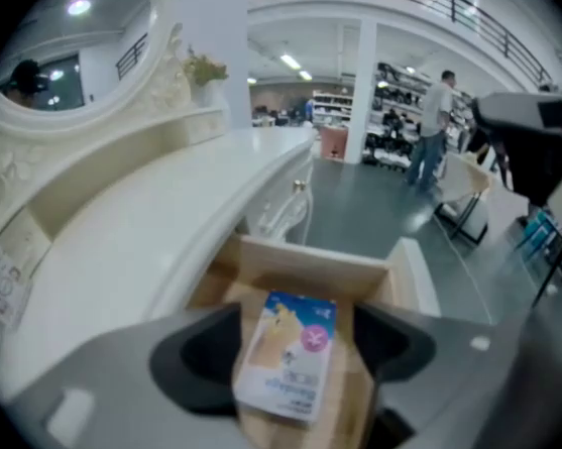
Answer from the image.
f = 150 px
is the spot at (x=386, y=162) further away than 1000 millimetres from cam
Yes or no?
Yes
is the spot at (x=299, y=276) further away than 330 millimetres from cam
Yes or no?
No
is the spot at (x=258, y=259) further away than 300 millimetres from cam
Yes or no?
No
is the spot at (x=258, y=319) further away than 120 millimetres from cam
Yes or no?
Yes
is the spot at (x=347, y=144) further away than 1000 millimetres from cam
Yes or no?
Yes
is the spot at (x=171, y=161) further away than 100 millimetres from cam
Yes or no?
Yes
